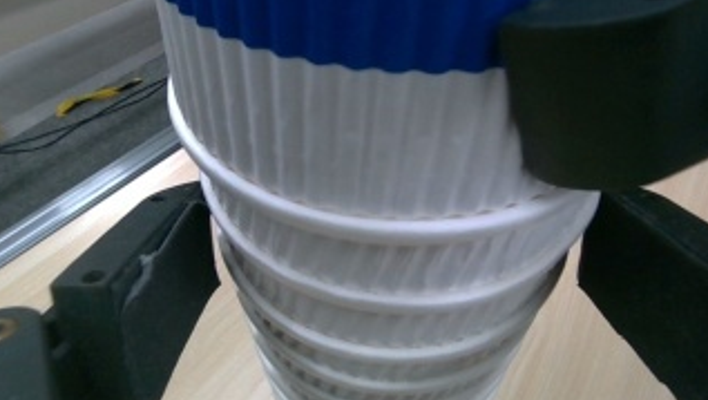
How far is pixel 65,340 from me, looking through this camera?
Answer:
About 0.065 metres
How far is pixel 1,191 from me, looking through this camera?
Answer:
About 1.294 metres
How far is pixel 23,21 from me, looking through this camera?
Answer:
About 1.341 metres
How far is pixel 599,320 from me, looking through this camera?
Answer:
About 0.376 metres
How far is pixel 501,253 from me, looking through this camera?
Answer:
About 0.066 metres
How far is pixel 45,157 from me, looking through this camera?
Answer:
About 1.386 metres
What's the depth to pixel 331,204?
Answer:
About 0.061 metres
